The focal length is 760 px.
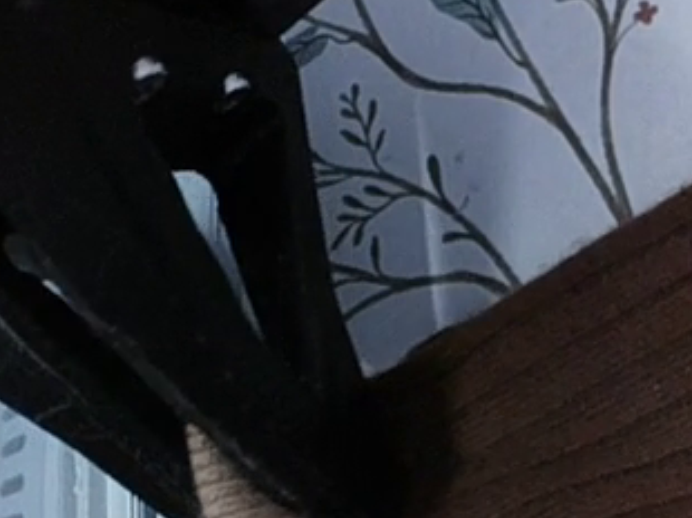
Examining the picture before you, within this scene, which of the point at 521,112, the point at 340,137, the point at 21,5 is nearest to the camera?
the point at 21,5

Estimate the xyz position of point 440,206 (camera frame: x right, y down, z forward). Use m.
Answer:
(0.015, -0.009, 0.122)

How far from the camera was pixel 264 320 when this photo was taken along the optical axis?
110 millimetres

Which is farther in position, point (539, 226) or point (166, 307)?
point (539, 226)

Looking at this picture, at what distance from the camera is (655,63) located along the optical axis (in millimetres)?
103

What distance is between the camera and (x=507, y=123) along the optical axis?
0.119 meters

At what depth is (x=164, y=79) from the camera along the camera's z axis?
0.108 m

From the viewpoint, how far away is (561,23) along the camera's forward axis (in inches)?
4.62

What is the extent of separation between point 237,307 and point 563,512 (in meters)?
0.046

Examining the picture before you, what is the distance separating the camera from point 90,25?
0.075m

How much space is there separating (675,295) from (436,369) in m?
0.036

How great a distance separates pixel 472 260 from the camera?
11.5cm

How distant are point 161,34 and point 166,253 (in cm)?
2.9

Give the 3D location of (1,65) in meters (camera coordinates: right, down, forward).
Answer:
(-0.036, -0.020, 0.072)

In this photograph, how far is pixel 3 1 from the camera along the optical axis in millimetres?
70

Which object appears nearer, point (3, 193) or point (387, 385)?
point (3, 193)

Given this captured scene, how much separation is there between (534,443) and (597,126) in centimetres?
4.7

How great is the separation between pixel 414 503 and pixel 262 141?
5.9 centimetres

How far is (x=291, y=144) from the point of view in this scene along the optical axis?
4.53 inches

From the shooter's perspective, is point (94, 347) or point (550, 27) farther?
point (550, 27)

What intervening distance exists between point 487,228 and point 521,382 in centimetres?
2.8

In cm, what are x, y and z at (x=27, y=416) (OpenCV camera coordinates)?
(-4.0, 1.9, 8.9)

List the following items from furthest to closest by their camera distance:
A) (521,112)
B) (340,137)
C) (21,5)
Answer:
(340,137)
(521,112)
(21,5)
